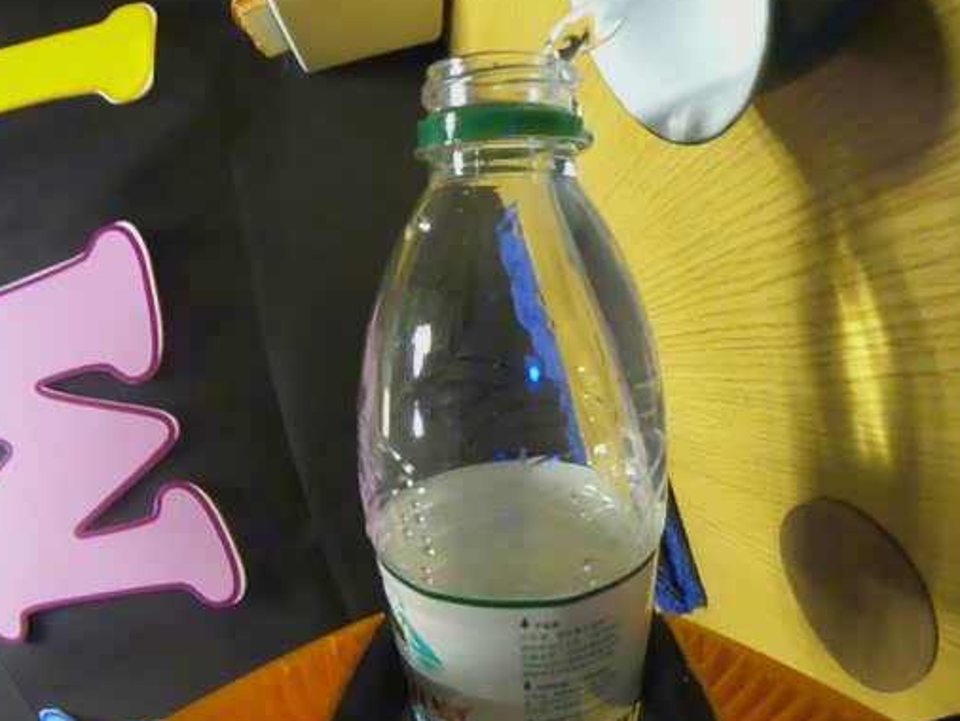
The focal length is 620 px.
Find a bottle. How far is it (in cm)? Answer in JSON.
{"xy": [511, 465], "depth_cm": 9.3}
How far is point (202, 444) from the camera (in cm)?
43.8
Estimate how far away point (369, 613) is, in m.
0.451
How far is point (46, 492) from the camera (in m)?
0.380
